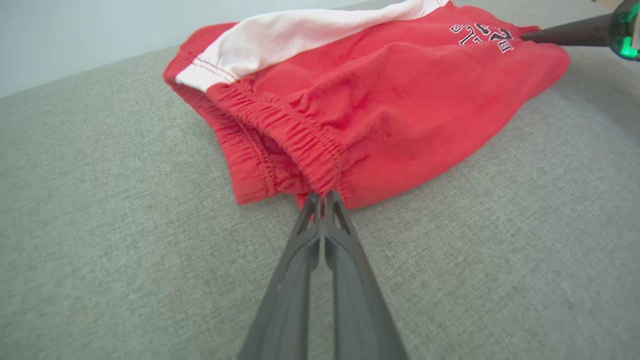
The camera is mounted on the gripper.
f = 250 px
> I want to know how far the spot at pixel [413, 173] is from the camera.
129 mm
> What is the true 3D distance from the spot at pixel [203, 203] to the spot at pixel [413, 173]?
110 mm
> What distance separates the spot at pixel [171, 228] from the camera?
117 mm
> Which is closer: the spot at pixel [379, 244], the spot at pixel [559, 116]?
The spot at pixel [379, 244]
